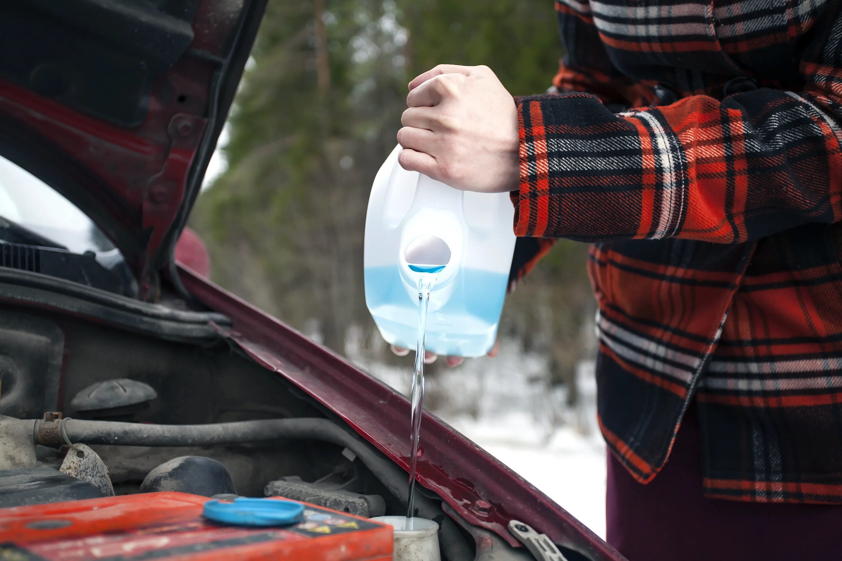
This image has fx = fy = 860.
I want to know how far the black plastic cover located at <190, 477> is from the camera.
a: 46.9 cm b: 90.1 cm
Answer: b: 90.1 cm
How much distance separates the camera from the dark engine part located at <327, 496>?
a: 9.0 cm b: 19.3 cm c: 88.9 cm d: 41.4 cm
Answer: c: 88.9 cm
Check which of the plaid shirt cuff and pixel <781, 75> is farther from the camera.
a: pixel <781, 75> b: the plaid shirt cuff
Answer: a: pixel <781, 75>
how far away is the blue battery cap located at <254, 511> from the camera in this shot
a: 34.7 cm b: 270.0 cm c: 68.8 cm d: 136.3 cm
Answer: c: 68.8 cm
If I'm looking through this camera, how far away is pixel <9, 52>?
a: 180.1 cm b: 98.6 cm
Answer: b: 98.6 cm
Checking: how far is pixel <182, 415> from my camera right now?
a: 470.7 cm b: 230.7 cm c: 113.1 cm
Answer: c: 113.1 cm
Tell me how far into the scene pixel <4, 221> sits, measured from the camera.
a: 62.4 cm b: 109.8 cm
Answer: b: 109.8 cm
